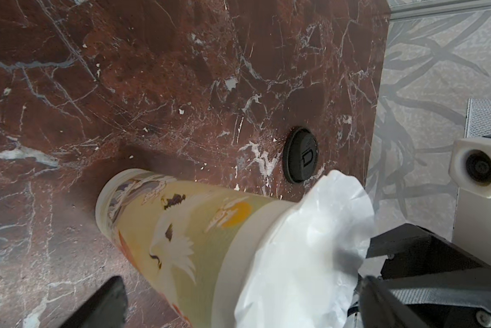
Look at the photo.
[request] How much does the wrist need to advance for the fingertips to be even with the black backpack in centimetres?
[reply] not in the image
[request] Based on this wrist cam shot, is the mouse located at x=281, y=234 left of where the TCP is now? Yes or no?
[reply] no mouse in this image
